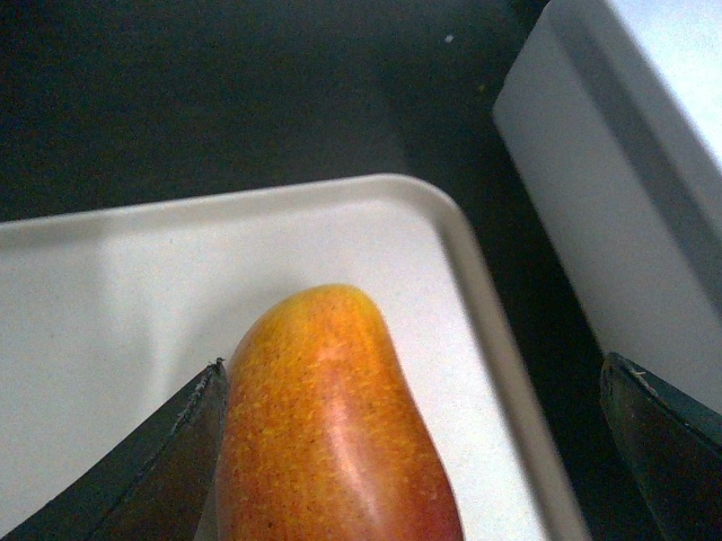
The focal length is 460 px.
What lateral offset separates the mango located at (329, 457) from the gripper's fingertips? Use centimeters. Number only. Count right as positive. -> -1.8
